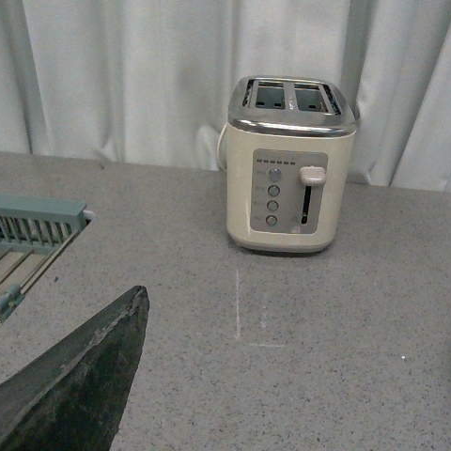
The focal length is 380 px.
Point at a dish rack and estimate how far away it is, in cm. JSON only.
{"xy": [16, 234], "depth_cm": 60.8}
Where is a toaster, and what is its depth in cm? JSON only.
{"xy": [289, 129], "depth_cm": 40.9}
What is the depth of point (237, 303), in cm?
43.4
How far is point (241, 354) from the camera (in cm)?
37.3
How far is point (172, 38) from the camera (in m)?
0.599
